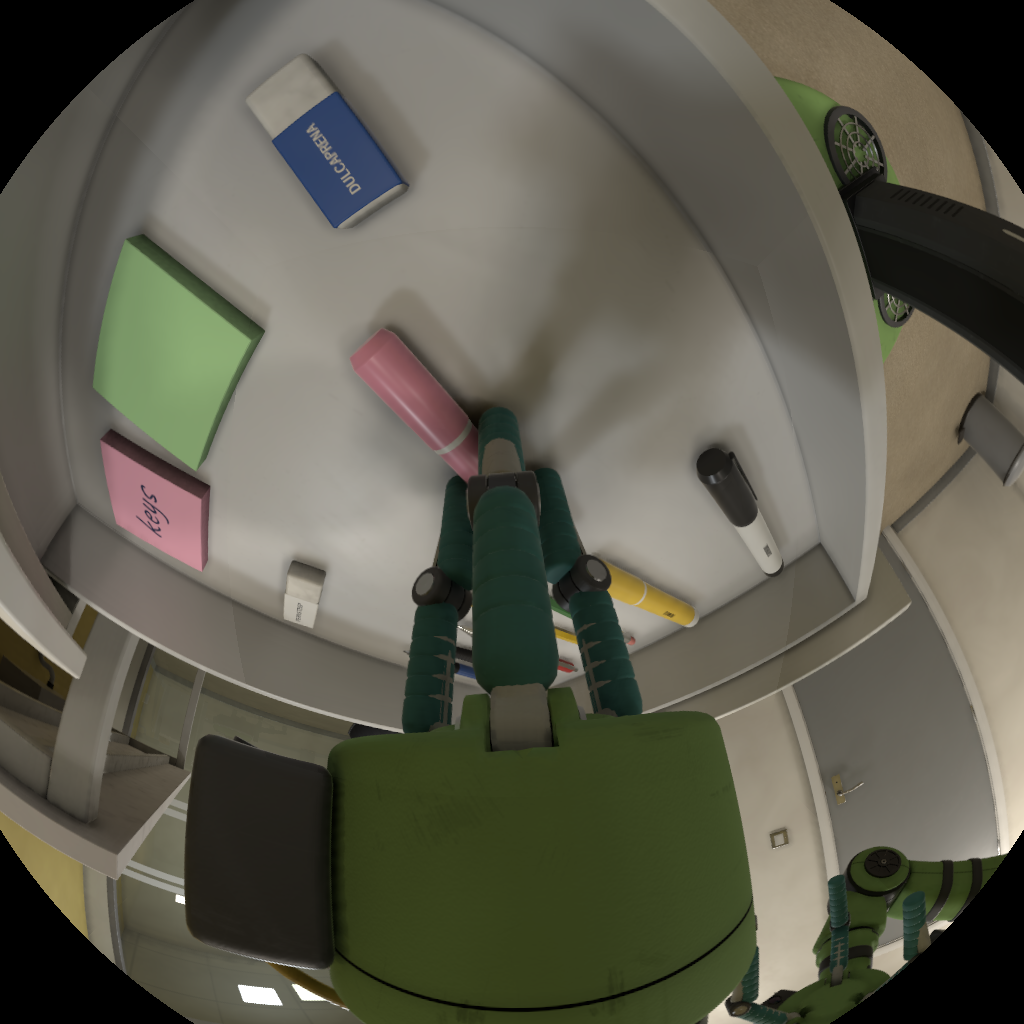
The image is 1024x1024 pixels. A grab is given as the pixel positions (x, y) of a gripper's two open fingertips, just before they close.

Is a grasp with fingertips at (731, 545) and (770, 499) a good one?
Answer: Yes

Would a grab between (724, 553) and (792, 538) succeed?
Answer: No

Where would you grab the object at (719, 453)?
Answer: [[720, 538], [772, 501]]

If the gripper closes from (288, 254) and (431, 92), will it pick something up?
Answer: Yes

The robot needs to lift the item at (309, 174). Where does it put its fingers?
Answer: [[271, 188], [397, 95]]

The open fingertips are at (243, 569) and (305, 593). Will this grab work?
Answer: No

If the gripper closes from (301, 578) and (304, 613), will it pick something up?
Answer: No

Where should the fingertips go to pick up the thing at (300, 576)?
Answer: [[272, 580], [336, 602]]

